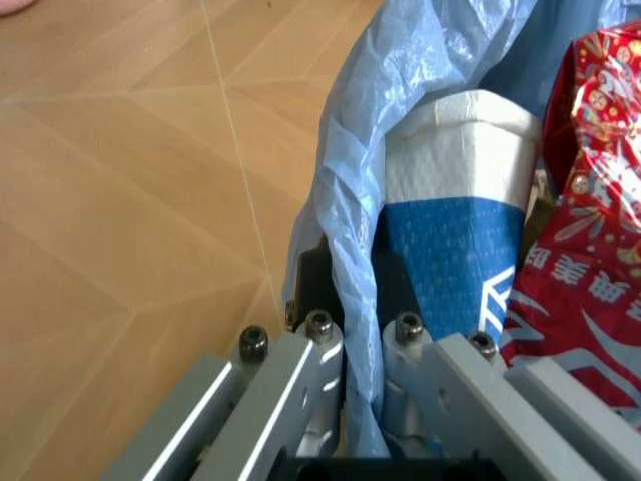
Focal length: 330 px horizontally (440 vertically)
**How far is the blue-white can at pixel <456, 242> from me, looking through this camera (cm)?**
12.7

**distance from the point at <478, 167> to the blue-white can at pixel <456, 242> (cm)?**
2.4

**Is the point at <69, 301> in excess of 90 cm from the lens? Yes or no?**
no

